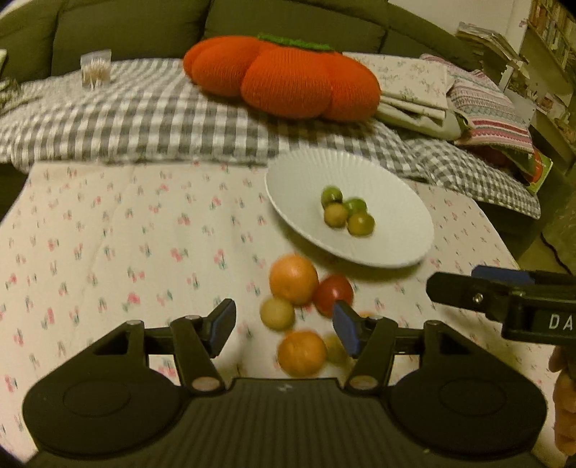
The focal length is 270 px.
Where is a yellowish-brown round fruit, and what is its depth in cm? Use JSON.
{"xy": [277, 312], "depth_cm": 20.1}
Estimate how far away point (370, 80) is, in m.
0.37
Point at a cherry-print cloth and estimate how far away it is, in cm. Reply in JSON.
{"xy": [100, 247], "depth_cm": 22.5}
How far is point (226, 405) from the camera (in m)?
0.05
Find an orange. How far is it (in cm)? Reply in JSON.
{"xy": [292, 273], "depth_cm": 21.3}
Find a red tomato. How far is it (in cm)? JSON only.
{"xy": [334, 288], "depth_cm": 21.9}
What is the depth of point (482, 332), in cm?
24.2
